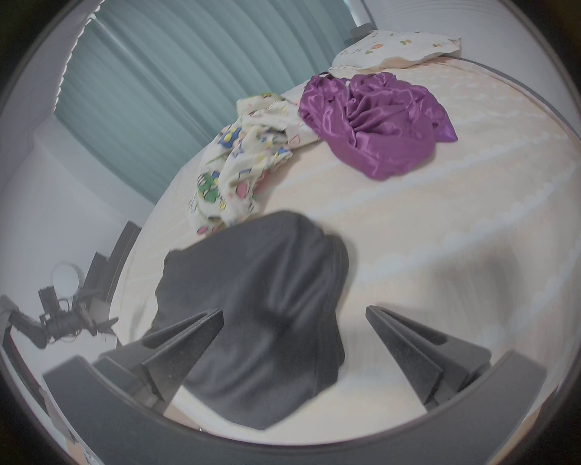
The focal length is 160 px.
Comparing point (352, 163) with point (419, 187), the object at greater depth is point (352, 163).
The real-world distance between point (360, 231) and point (389, 364) is approximately 10.5 cm.
In this image, the depth of point (389, 364) is roughly 7.3 cm.
Looking at point (171, 193) and point (362, 320), what sits nearer the lens is point (362, 320).
Of point (360, 231) and point (366, 337), the more distant from the viewpoint is point (360, 231).
The distance separating point (362, 320) and point (419, 187) is roughly 13.0 cm.
The direct distance between point (352, 163) and point (366, 337) works out to 17.0 cm.
